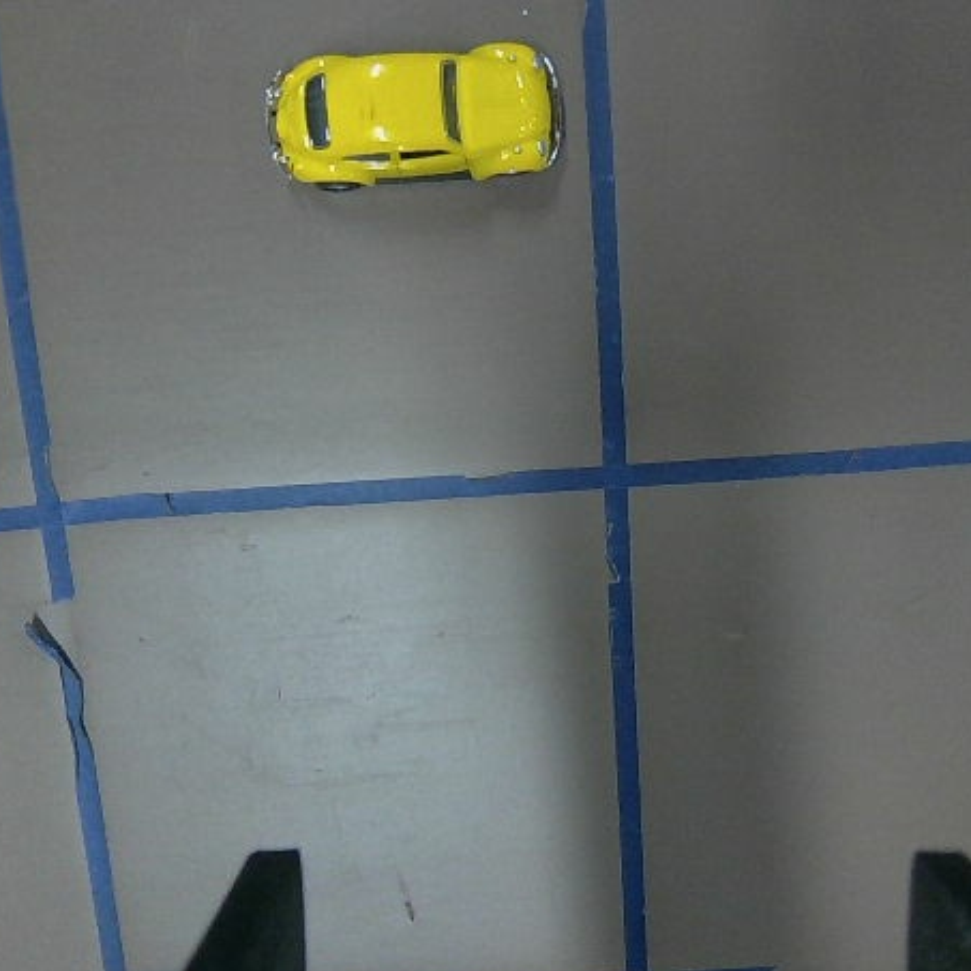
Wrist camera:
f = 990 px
What's the forward offset of the yellow beetle car from the fingertips along the tool axis in cm?
Answer: About 23.6 centimeters.
How far above or below the gripper's pointing line is the yellow beetle car in the wrist camera image in cm?
Answer: Up 18.4 centimeters.
By how much, and which way, is the yellow beetle car off to the side of the gripper in cm?
Answer: Left 7.7 centimeters.
